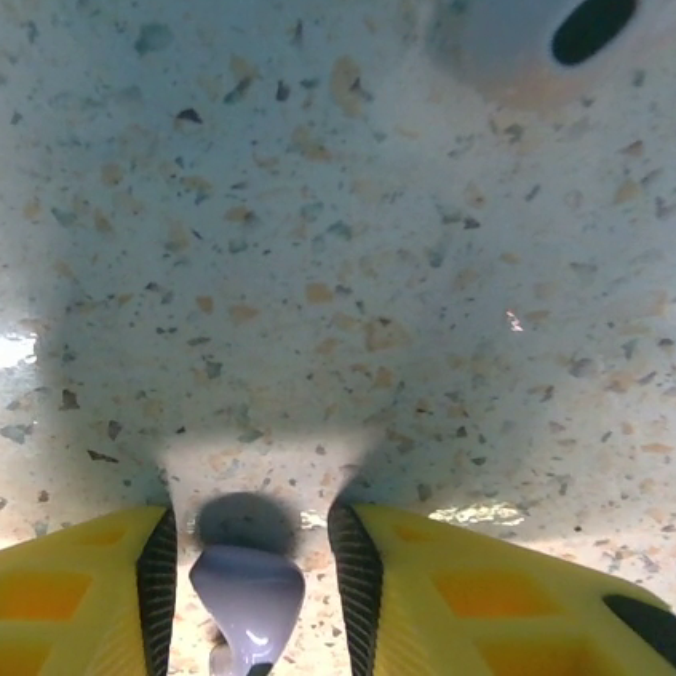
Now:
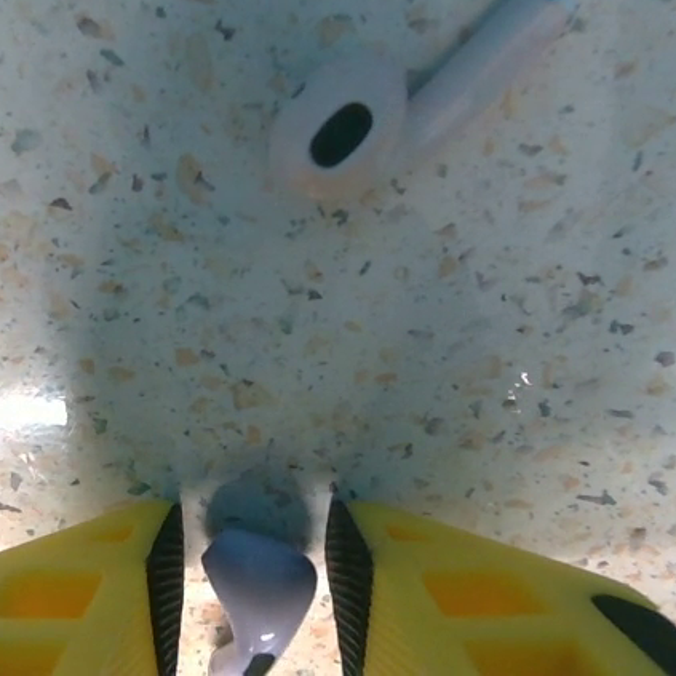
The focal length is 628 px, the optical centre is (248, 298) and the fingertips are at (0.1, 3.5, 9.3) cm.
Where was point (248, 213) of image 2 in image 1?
[409, 128]
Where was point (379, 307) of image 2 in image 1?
[543, 237]
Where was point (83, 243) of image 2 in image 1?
[213, 163]
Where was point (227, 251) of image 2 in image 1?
[379, 173]
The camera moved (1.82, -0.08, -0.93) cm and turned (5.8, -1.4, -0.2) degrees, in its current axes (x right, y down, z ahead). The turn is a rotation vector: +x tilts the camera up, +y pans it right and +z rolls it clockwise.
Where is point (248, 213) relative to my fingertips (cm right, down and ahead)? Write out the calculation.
Match in image 1: (409, 128)
Lens distortion: small
Without the rotation = (409, 128) rotated by (-5.8, 1.4, 0.2) degrees = (422, 194)
Shift in x = 422 - 248 = 174 px
Pixels from centre = 422 - 248 = 174 px
Depth = (focal length × move right - pixels from centre × move ahead) / shift = (628 × 1.82 - 174 × (-0.93)) / 174 = (1142.96 - (-161.82)) / 174 = 1304.78 / 174 = 7.5 cm
Right of the camera = (x - centre x) × depth / focal length = (248 - 248) × 7.5 / 628 = 0.0 cm
Down from the camera = (y - centre y) × depth / focal length = (213 - 298) × 7.5 / 628 = -1.0 cm
From the fingertips = (right, down, depth) - fingertips = (0.0, -1.0, 7.5) - (0.1, 3.5, 9.3) = (-0.1, -4.5, -1.8) cm
If I closed now, would that point be between the fingertips? no
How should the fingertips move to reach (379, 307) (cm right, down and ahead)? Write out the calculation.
Match in image 1: (543, 237)
Lens distortion: small
Without the rotation = (543, 237) rotated by (-5.8, 1.4, 0.2) degrees = (561, 301)
Shift in x = 561 - 379 = 182 px
Pixels from centre = 561 - 248 = 313 px
Depth = (focal length × move right - pixels from centre × move ahead) / shift = (628 × 1.82 - 313 × (-0.93)) / 182 = (1142.96 - (-291.09)) / 182 = 1434.05 / 182 = 7.9 cm
Right of the camera = (x - centre x) × depth / focal length = (379 - 248) × 7.9 / 628 = 1.6 cm
Down from the camera = (y - centre y) × depth / focal length = (307 - 298) × 7.9 / 628 = 0.1 cm
From the fingertips = (right, down, depth) - fingertips = (1.6, 0.1, 7.9) - (0.1, 3.5, 9.3) = (1.5, -3.4, -1.4) cm
If I closed now, would that point be between the fingertips? no
